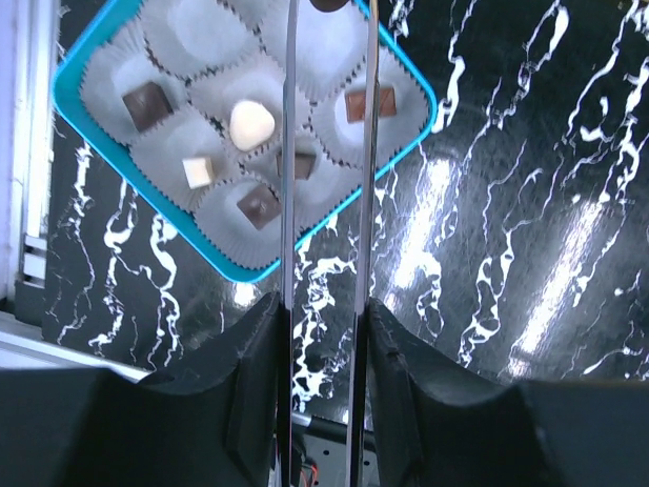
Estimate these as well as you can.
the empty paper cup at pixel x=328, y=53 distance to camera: 10.5 inches.
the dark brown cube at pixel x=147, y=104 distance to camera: 11.3 inches.
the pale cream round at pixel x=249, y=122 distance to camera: 11.3 inches.
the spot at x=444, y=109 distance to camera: 11.8 inches.
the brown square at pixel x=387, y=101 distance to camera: 11.2 inches.
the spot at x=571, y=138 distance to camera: 11.7 inches.
